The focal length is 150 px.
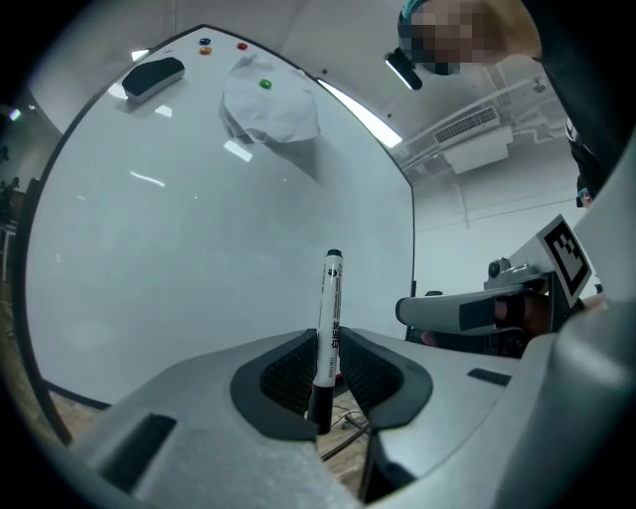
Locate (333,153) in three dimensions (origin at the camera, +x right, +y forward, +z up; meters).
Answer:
(0.032, 0.366, 0.275)

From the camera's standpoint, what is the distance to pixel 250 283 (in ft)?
0.748

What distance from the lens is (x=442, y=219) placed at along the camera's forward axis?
2.011 meters

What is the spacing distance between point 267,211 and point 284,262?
0.098 meters

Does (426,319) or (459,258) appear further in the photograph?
(459,258)

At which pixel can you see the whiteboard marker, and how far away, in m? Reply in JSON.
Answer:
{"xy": [330, 319], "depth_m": 0.112}

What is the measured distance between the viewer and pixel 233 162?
0.686 ft

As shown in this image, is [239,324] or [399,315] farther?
[239,324]

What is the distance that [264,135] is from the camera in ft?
0.764

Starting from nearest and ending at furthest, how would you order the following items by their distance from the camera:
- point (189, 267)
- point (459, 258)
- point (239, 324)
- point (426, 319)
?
point (426, 319), point (189, 267), point (239, 324), point (459, 258)

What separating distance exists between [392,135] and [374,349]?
217.5cm

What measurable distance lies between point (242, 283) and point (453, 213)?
2819mm

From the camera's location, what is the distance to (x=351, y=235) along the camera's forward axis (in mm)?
394

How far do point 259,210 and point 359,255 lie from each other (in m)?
0.284

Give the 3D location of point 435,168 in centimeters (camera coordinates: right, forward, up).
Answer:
(200.7, 206.1, 150.9)

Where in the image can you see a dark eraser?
[152,76]

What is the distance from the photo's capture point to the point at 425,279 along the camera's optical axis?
6.835ft

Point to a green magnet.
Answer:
[264, 84]

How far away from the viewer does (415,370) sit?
50mm

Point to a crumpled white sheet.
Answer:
[270,108]

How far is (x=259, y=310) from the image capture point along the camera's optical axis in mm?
234
